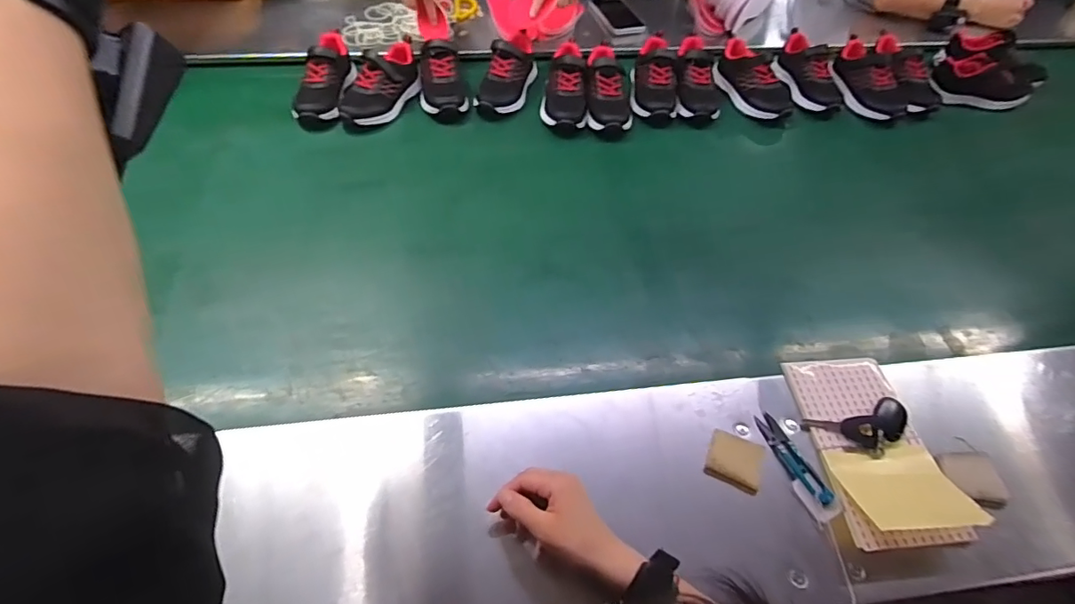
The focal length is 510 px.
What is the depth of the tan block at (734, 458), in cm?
55.5
